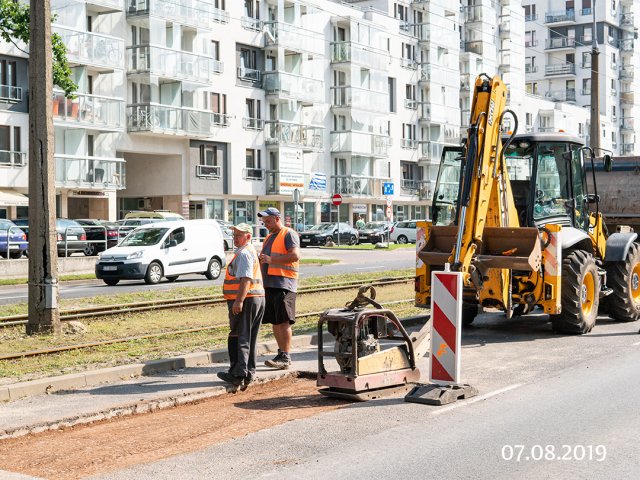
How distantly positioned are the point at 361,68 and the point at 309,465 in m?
62.0

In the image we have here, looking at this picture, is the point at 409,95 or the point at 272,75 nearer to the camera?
the point at 272,75

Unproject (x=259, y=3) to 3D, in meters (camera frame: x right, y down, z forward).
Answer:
(-3.78, -14.76, 59.03)

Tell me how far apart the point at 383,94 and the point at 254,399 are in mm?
61587

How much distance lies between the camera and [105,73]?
1874 inches

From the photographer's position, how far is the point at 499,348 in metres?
13.0

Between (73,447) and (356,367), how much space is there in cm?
291

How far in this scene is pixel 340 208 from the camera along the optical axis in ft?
222

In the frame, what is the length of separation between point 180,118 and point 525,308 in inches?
1566

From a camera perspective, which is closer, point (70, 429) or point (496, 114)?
point (70, 429)

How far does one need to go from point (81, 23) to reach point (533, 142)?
3597 cm

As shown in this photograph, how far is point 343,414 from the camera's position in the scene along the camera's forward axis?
8.77 meters

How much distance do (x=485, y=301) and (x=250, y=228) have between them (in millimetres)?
4253

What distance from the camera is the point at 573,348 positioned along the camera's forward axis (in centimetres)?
1286

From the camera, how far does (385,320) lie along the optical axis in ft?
32.4

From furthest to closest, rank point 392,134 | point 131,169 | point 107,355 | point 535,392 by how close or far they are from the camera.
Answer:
point 392,134 → point 131,169 → point 107,355 → point 535,392

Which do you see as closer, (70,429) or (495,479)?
(495,479)

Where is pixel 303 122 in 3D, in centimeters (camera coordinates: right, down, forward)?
(-108, -769, 6188)

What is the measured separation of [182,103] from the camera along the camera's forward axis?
170 feet

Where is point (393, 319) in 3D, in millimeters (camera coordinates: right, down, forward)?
(752, 813, 9672)

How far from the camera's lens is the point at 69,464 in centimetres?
709

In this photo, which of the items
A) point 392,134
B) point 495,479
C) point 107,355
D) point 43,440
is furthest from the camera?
point 392,134

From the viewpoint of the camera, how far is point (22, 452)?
7484 millimetres
